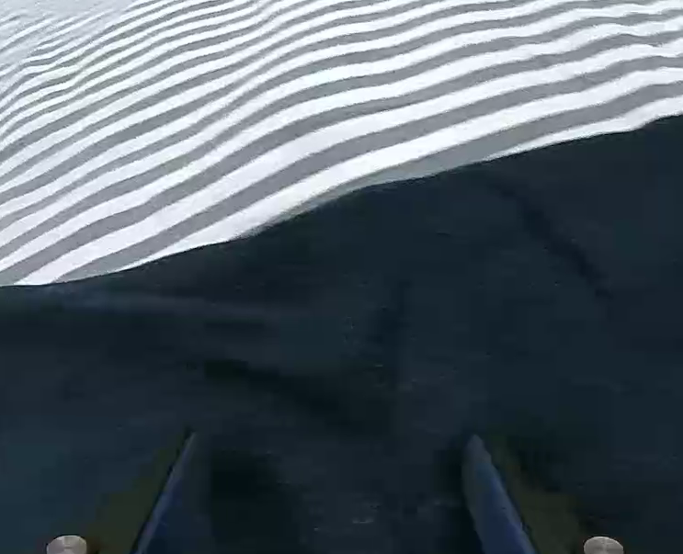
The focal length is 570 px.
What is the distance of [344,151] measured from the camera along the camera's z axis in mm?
209

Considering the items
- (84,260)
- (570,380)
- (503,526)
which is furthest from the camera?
(84,260)

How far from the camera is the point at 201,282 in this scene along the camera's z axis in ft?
0.526

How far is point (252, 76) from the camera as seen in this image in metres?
0.254

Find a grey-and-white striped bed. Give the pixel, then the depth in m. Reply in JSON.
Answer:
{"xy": [329, 18], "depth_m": 0.276}

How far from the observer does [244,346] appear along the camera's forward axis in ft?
0.484

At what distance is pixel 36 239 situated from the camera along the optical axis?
0.214 metres

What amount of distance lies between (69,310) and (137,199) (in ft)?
0.230

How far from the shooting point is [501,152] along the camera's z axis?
19.3cm

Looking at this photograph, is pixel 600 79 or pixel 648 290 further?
pixel 600 79

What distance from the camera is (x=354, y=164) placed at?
20.3 cm

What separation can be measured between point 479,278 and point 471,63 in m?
0.124

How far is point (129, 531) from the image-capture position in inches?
3.06

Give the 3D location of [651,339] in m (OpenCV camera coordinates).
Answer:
(0.082, 0.016, 0.133)

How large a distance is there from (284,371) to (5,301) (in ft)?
0.326

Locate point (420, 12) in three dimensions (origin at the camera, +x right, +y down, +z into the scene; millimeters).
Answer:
(41, -135, 265)

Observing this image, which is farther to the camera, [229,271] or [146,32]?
[146,32]

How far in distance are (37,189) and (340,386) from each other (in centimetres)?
18.6
